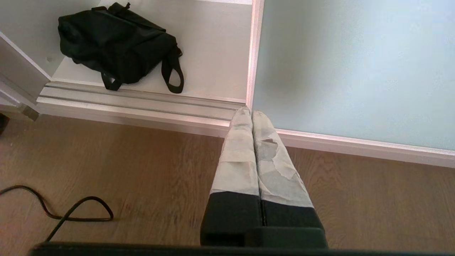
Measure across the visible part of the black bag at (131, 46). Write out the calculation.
Physical size ≈ 39.9 cm
Opposite edges: (59, 43), (180, 49)
Apparent size = sqrt((180 - 59)^2 + (49 - 43)^2) = 121 px
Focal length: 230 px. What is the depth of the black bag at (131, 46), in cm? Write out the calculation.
Depth = focal length * physical size / apparent size = 230 * 39.9 / 121 = 75.8 cm
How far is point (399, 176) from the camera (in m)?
0.725
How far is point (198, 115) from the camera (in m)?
0.734
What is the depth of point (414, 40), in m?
0.371
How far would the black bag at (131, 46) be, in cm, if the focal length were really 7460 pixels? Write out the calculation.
Depth = focal length * physical size / apparent size = 7460 * 39.9 / 121 = 2460.0 cm
